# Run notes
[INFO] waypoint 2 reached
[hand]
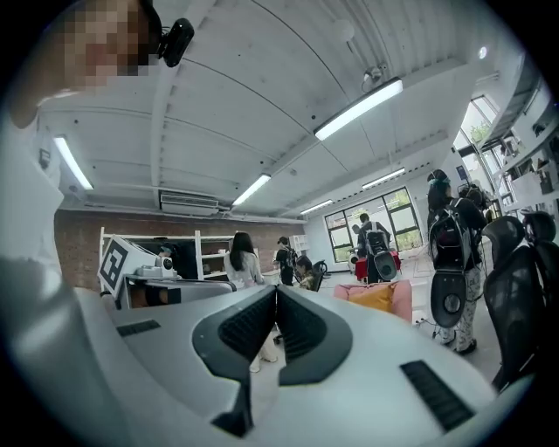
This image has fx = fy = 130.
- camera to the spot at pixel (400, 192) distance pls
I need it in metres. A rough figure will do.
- ~3.7 meters
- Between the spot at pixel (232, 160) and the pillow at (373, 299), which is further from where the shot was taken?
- the spot at pixel (232, 160)
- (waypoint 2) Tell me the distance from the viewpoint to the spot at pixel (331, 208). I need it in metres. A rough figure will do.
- ~5.6 meters
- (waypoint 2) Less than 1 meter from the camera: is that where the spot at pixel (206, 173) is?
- no
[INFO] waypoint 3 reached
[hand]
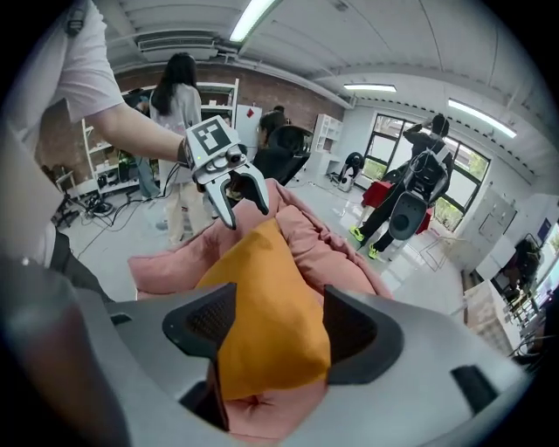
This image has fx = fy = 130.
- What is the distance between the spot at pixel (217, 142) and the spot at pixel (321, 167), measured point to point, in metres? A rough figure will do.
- ~4.4 meters
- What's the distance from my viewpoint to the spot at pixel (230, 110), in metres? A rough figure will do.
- ~2.0 meters
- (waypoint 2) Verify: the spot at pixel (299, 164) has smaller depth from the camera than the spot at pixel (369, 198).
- yes
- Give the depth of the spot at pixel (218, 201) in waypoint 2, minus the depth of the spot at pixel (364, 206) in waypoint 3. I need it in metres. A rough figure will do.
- 1.6 meters
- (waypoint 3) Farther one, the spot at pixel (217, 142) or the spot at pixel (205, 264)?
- the spot at pixel (205, 264)
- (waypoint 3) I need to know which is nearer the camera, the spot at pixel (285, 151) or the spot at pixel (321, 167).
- the spot at pixel (285, 151)
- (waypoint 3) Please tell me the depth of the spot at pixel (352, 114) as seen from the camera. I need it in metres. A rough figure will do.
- ~3.5 meters
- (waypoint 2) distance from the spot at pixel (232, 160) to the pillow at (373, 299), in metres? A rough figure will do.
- ~2.6 meters
